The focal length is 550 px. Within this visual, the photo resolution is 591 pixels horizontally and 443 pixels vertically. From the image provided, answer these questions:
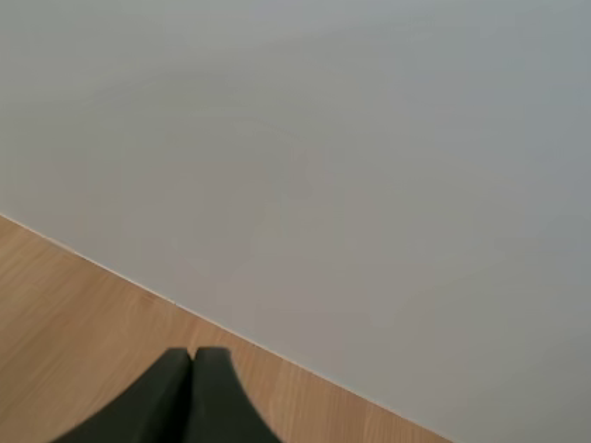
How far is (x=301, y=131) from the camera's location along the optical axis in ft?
1.296

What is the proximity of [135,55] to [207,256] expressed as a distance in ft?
0.559

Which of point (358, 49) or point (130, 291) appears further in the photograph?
point (130, 291)

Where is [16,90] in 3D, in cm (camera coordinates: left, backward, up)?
(22.5, -42.3, 10.6)

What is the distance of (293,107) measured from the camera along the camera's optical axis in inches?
15.28

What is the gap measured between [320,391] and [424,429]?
10.2 cm

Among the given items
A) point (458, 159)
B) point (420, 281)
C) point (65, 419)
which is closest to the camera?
point (65, 419)

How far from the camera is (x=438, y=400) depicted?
0.479 meters

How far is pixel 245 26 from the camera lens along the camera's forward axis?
369 millimetres

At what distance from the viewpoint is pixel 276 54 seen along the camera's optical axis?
1.226ft

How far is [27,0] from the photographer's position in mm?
389

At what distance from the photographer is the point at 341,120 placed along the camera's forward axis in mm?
386

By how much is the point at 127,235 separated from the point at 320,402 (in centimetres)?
21.8

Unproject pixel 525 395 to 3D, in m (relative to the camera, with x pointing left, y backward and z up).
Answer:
(-0.189, -0.460, -0.144)

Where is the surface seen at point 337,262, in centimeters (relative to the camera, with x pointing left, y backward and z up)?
(-3.2, -43.7, -3.2)

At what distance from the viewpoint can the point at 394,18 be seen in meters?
0.351

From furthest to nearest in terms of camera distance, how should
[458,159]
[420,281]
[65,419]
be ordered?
[420,281] > [458,159] > [65,419]

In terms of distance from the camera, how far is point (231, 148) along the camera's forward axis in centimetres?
41.0

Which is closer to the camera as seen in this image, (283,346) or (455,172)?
(455,172)

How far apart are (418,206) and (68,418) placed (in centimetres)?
28.2

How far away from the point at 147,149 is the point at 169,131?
2.6 cm

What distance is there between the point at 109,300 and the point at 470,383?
0.312m
